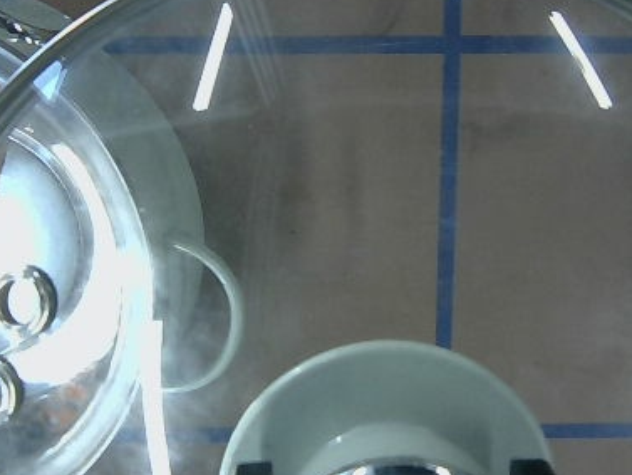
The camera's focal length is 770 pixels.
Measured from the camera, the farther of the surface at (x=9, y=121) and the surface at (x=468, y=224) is the surface at (x=468, y=224).
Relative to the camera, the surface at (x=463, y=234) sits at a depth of 45.6 centimeters.
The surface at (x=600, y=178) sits 42.8 centimeters from the camera.
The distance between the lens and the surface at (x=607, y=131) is 41.4 centimeters.
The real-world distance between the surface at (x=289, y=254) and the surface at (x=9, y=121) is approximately 28.4 centimeters.
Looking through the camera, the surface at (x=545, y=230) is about 45.4 centimeters away.
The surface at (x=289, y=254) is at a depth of 45.3 centimeters.
